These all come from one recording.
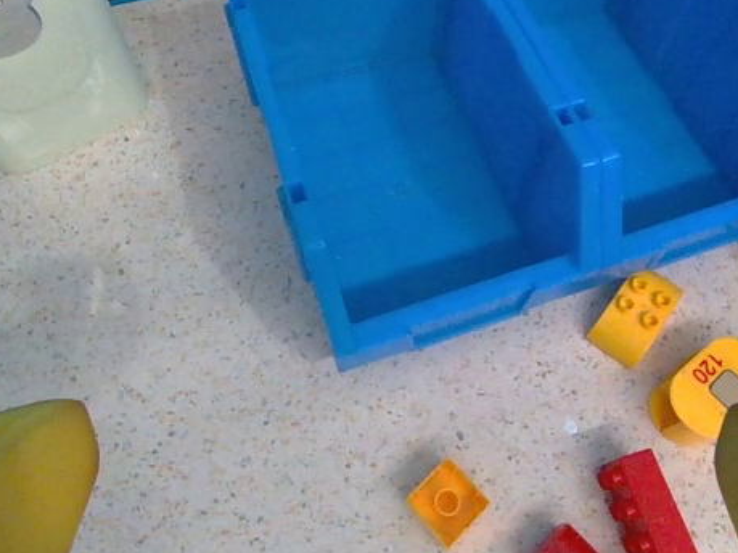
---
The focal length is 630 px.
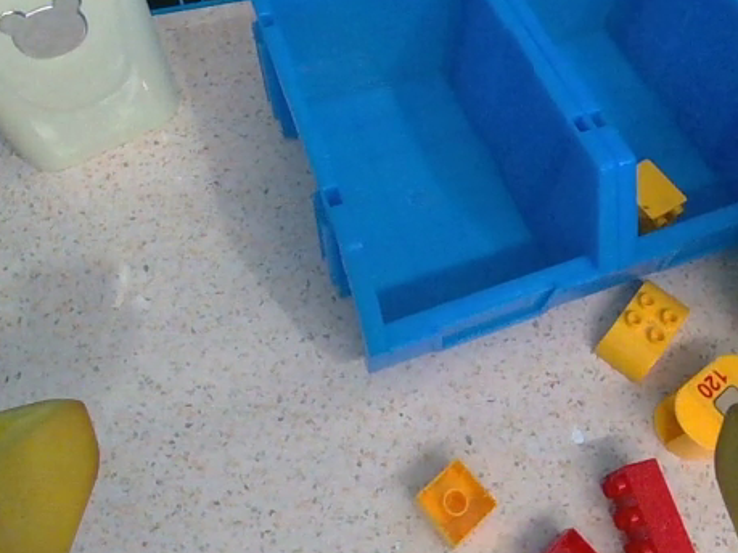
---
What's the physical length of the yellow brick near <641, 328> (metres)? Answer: Approximately 0.058 meters.
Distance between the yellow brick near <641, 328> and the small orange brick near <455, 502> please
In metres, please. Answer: Just about 0.152 meters.
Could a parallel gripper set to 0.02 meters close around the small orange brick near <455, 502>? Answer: No.
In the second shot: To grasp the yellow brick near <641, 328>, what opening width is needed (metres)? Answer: Roughly 0.033 meters.
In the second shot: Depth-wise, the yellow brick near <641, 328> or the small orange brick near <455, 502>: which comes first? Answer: Going with the small orange brick.
